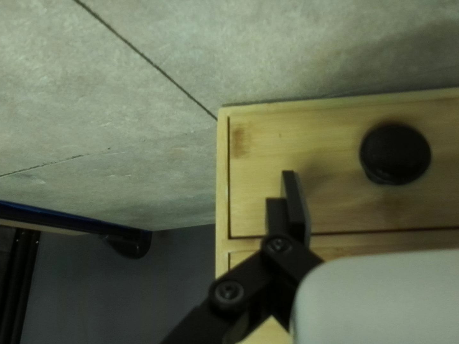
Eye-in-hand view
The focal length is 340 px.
Does the round black knob have a width larger than 1.6 cm? (yes/no)
yes
distance camera the round black knob
Measure in centimeters. Round it.
17 cm
